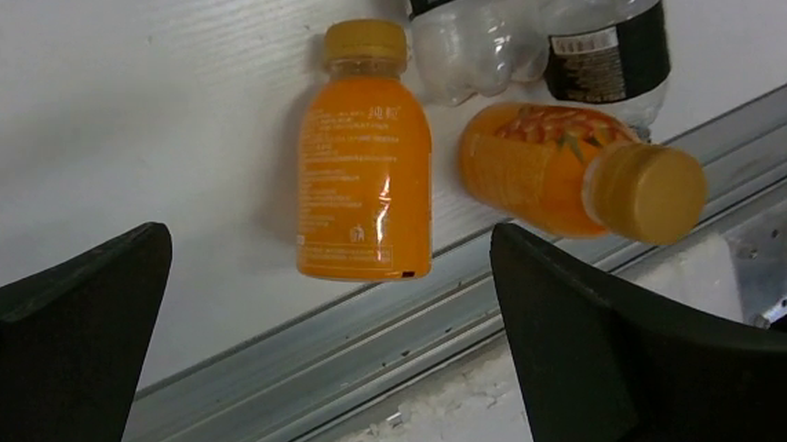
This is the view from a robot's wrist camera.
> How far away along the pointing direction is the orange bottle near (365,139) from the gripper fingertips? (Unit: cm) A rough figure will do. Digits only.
7
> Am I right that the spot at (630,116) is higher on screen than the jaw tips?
Yes.
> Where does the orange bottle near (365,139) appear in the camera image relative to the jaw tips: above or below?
Above.
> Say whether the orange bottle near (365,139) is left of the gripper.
No.
